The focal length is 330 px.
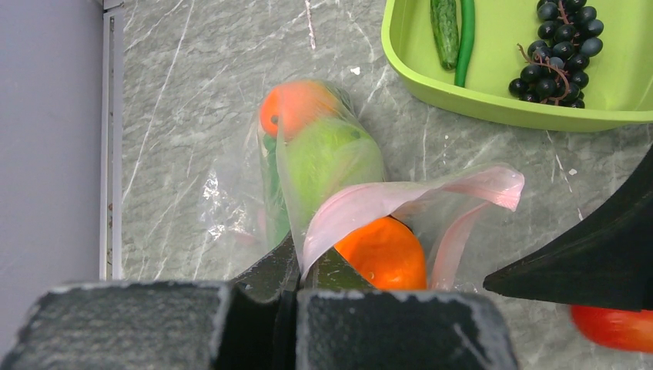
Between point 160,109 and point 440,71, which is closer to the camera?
point 440,71

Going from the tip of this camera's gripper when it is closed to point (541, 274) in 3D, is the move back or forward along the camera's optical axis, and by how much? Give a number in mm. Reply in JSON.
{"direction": "forward", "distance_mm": 26}

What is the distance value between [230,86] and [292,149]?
0.240m

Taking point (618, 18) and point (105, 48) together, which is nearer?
point (618, 18)

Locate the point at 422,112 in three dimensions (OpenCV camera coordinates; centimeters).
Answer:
(11.0, -8.5, 37.8)

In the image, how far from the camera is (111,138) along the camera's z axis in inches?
18.28

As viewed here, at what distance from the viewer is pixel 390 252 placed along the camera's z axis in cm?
20.3

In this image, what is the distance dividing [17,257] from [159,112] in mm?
224

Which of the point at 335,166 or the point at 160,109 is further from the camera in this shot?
the point at 160,109

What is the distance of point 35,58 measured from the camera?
1.384 feet

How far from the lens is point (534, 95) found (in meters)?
0.339

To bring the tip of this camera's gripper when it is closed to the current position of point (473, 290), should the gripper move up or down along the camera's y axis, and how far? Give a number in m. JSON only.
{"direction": "down", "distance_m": 0.084}

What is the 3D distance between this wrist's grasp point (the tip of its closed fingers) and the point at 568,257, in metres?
0.127

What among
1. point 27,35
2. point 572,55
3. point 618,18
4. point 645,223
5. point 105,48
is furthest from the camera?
point 105,48

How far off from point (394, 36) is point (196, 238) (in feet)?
1.027

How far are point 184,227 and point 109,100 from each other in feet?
0.813

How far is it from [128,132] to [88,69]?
15.4 centimetres

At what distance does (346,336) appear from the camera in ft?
0.102

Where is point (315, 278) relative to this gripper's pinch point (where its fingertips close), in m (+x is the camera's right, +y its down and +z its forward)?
(0.004, 0.005, -0.066)

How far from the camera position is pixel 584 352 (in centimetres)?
29.3

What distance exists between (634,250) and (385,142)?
10.00 inches

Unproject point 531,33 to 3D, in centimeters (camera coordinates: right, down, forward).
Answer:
(23.5, -17.5, 37.5)

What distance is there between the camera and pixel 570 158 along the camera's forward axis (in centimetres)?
33.7

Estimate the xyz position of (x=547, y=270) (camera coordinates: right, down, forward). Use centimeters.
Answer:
(11.5, 4.3, 17.1)

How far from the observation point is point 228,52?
1.473ft

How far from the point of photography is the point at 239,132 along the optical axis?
1.356 feet

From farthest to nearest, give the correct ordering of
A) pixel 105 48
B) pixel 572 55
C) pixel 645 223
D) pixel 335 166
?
1. pixel 105 48
2. pixel 572 55
3. pixel 335 166
4. pixel 645 223
